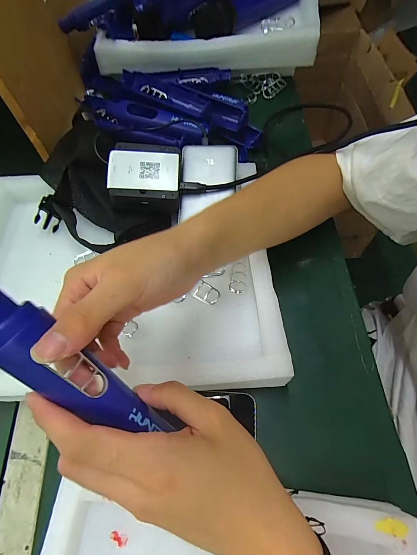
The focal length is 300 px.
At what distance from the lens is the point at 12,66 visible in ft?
1.334

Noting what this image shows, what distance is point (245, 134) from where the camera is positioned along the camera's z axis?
0.490m

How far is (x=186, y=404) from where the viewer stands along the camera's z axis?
0.663ft

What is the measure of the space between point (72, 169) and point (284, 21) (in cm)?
43.4

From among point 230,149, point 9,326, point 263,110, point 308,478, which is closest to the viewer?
point 9,326

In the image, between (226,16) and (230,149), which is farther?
(226,16)

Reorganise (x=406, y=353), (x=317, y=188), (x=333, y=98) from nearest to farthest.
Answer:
(x=317, y=188), (x=406, y=353), (x=333, y=98)

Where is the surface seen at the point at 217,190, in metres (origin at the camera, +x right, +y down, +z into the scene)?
(0.010, -0.104, 0.376)

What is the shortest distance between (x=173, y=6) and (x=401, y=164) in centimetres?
44.8

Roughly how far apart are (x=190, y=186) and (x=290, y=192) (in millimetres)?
123

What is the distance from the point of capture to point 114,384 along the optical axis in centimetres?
20.1

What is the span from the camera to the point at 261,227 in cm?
29.8

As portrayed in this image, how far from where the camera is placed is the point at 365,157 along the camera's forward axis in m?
0.316

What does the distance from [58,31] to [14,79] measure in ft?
0.630

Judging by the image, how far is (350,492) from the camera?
0.878 ft

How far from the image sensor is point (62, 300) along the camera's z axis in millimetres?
207

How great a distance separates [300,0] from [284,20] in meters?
0.049

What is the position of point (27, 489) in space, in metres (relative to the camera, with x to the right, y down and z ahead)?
(-0.176, 0.207, 0.283)

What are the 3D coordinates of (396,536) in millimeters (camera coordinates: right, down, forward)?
(140, 194, 217)

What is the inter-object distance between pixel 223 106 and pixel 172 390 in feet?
1.428

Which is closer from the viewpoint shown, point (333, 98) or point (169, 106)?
point (169, 106)

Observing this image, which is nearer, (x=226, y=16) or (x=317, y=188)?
(x=317, y=188)

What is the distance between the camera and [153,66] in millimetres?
546
